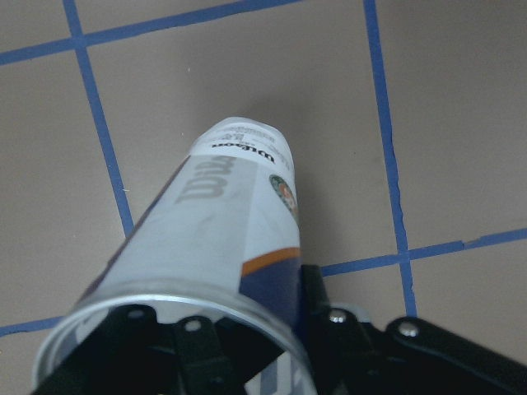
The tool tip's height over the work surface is 0.181m.
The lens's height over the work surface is 0.330m.
